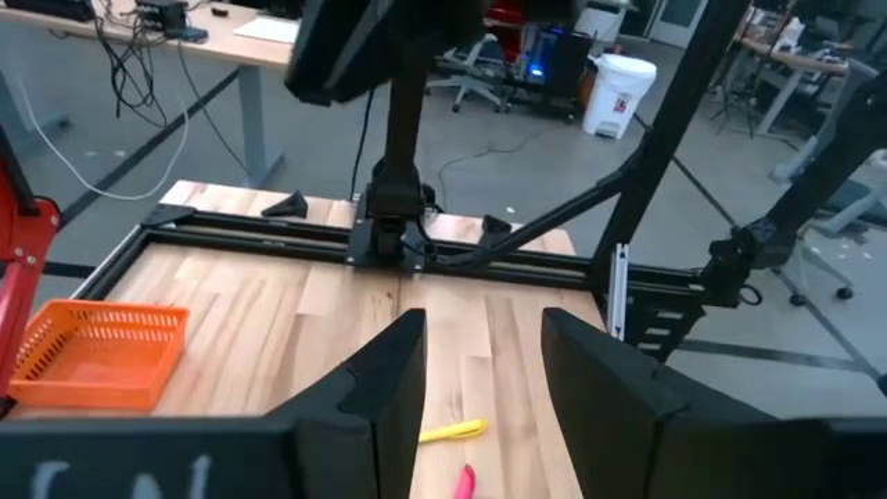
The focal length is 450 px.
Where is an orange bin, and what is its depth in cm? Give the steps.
Location: (97, 355)
Edge pixels: (97, 409), (101, 300)
Size in the image = sqrt((101 - 97)^2 + (409 - 300)^2) = 109 px
Actual size: about 12.5 cm
Distance = focal length * actual size / size in the image = 450 * 12.5 / 109 = 51.6 cm
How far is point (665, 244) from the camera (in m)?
2.730
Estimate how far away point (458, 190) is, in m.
2.855
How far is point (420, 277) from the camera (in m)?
0.745
